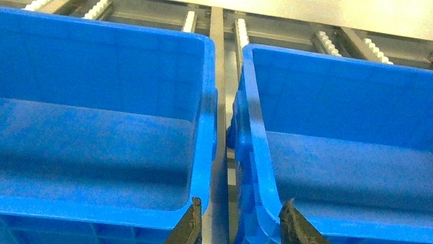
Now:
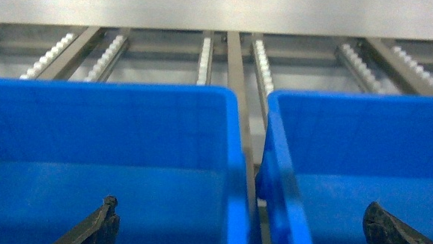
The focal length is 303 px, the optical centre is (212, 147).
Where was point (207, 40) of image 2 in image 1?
[191, 13]
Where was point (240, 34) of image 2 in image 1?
[223, 10]
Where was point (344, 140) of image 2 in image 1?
[310, 99]
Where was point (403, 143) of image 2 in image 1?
[360, 106]
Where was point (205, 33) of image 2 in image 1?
[190, 6]
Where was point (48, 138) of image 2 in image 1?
[28, 73]
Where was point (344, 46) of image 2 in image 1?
[321, 33]
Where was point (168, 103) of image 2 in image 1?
[150, 46]
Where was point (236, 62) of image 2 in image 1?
[217, 34]
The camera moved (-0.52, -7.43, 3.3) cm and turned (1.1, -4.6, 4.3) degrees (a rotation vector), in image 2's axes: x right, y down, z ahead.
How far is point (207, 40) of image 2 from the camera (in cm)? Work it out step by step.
Same point in image 1: (191, 13)
Lens distortion: small
With the camera's turn undone = (191, 13) rotated by (-1.1, 4.6, -4.3) degrees = (206, 21)
Parallax in y = 21 - 40 = -19 px
Pixels from centre = 21 - 147 = -126 px
Depth = (focal length * move down - pixels from centre * move ahead) / parallax = (303 * (-7.43) - (-126) * 3.3) / (-19) = (-2251.29 - (-415.8)) / (-19) = -1835.49 / (-19) = 96.6 cm
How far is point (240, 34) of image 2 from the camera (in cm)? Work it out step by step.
Same point in image 1: (223, 10)
Lens distortion: small
With the camera's turn undone = (223, 10) rotated by (-1.1, 4.6, -4.3) degrees = (237, 15)
Parallax in y = 15 - 34 = -19 px
Pixels from centre = 15 - 147 = -132 px
Depth = (focal length * move down - pixels from centre * move ahead) / parallax = (303 * (-7.43) - (-132) * 3.3) / (-19) = (-2251.29 - (-435.6)) / (-19) = -1815.69 / (-19) = 95.6 cm
